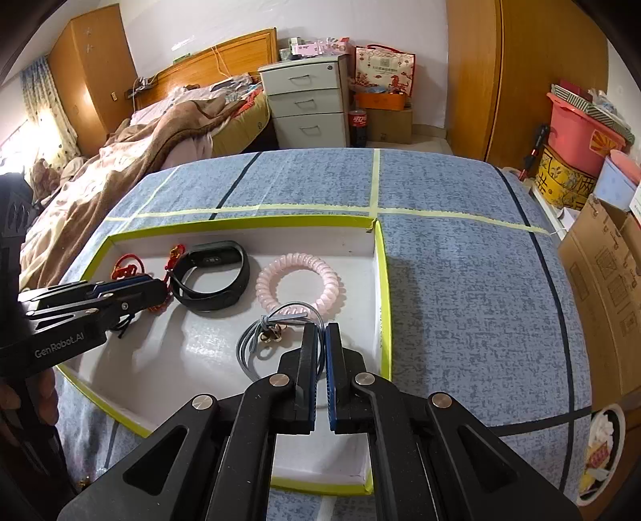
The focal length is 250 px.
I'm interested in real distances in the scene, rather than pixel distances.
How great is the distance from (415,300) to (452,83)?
1478 mm

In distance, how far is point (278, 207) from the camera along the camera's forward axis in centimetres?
21.8

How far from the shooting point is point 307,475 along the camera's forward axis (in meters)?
0.090

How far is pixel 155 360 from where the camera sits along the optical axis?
137 millimetres

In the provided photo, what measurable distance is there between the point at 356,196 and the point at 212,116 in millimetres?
1087

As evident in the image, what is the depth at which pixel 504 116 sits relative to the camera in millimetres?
541

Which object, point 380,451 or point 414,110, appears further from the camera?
point 414,110

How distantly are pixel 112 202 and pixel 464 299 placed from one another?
76.3cm

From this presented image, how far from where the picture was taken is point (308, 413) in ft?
0.219

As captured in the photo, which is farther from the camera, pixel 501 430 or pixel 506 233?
pixel 506 233

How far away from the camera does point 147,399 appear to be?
119 mm

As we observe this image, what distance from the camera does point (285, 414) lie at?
0.066m

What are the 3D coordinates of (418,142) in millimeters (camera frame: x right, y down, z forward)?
(628, -801, 1316)

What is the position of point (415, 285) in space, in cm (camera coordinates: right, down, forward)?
(6.3, 1.0, 15.3)

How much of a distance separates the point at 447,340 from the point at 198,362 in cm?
15.3

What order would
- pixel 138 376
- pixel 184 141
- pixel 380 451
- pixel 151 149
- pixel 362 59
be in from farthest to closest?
pixel 362 59
pixel 184 141
pixel 151 149
pixel 138 376
pixel 380 451

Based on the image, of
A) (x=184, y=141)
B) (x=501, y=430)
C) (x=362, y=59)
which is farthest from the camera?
(x=362, y=59)

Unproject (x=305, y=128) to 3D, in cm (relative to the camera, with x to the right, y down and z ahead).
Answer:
(-7.2, -73.9, 114.5)

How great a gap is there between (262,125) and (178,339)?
1.224 metres

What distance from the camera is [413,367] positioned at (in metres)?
0.121

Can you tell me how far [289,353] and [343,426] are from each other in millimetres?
42

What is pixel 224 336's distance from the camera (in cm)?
14.5

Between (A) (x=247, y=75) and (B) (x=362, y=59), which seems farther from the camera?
(A) (x=247, y=75)
